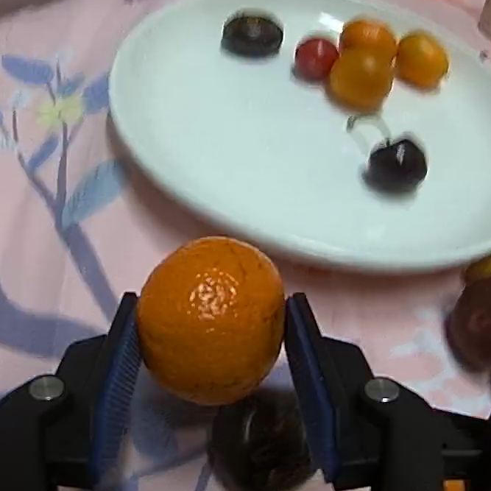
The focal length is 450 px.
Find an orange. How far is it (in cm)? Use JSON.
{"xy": [210, 319], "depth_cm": 10.6}
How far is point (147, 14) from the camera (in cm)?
35.8
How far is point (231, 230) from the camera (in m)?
0.168
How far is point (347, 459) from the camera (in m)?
0.062
